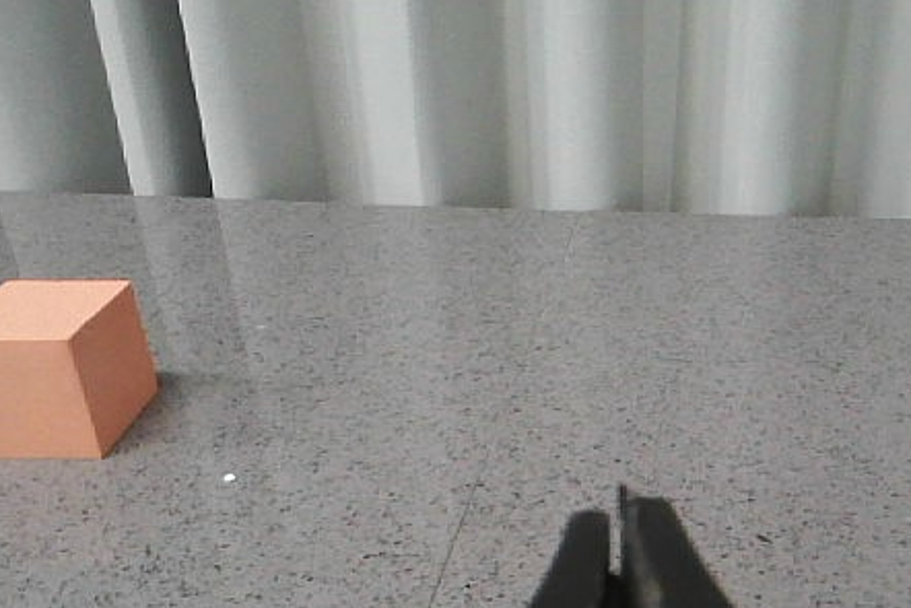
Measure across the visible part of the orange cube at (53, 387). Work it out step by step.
Actual size ≈ 8.1 cm
Edges: (53, 281), (53, 456)
Apparent size = 456 − 281 = 175 px
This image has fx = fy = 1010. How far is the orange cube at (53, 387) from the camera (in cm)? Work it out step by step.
Depth = focal length × actual size / apparent size = 1010 × 8.1 / 175 = 46.7 cm
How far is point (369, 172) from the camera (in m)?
0.76
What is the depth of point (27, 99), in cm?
76.1
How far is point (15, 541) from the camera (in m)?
0.41
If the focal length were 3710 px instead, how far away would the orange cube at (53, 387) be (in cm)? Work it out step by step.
Depth = focal length × actual size / apparent size = 3710 × 8.1 / 175 = 171.7 cm
